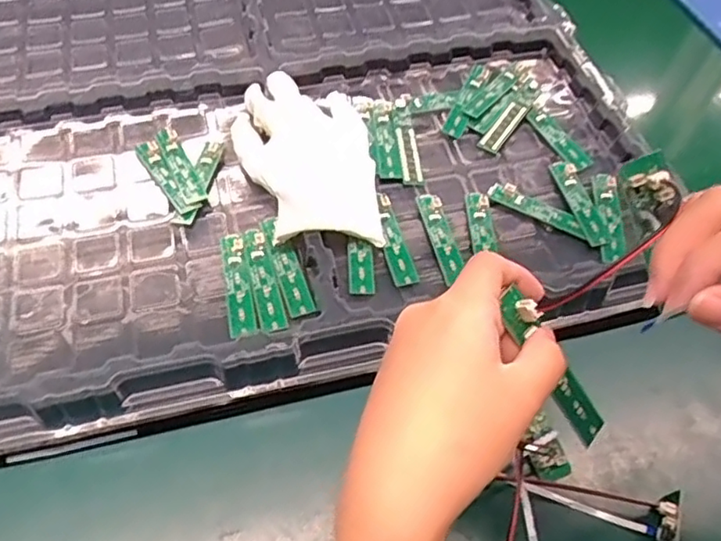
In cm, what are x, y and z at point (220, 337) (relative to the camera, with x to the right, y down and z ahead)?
(-9.3, 4.4, 41.0)

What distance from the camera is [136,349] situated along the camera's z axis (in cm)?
40.9

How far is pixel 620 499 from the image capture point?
1.250ft

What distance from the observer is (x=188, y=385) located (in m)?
0.386

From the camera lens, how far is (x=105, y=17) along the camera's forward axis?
590mm

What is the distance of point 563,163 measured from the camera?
0.502 metres

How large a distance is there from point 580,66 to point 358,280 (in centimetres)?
29.3

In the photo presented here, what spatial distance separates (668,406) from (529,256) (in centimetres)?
14.0

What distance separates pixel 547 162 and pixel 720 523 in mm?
287

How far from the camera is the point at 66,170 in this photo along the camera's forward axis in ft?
1.603

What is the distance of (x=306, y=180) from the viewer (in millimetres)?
467

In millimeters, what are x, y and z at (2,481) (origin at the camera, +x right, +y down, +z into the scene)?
(-228, 135, 393)

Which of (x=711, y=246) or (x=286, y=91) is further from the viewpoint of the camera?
(x=286, y=91)

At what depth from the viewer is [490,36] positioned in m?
0.566

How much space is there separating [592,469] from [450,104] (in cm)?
31.3

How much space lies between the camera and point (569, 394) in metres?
0.281

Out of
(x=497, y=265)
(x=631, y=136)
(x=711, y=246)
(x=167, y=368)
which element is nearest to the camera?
(x=711, y=246)

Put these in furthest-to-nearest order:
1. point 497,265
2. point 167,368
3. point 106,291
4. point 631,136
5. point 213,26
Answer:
point 213,26
point 631,136
point 106,291
point 167,368
point 497,265

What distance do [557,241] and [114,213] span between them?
0.337 meters

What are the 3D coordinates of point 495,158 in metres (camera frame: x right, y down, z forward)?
(0.111, -0.093, 0.510)

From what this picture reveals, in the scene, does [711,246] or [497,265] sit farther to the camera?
[497,265]

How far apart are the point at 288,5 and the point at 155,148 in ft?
0.719

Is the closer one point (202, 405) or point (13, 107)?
point (202, 405)
